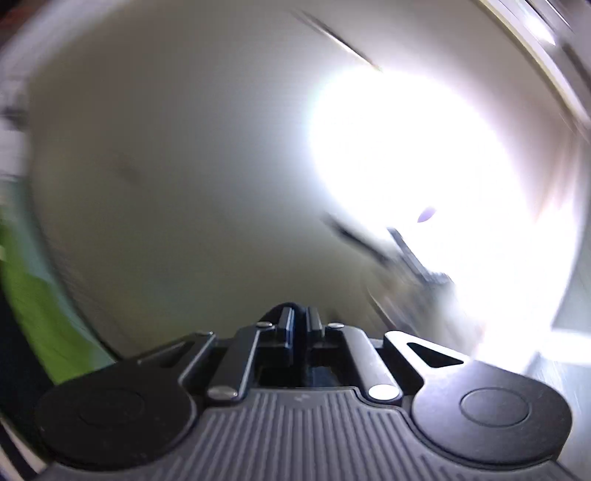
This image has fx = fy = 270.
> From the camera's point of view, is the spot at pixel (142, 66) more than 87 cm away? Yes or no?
No
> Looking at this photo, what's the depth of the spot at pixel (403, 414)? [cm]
4.9 cm from the camera.
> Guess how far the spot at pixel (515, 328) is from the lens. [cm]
Looks like 40.7 cm.
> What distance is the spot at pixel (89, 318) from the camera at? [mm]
It's about 292 mm away.
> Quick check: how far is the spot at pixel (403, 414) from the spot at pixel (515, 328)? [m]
approx 0.541 m
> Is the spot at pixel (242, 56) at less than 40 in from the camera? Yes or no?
Yes
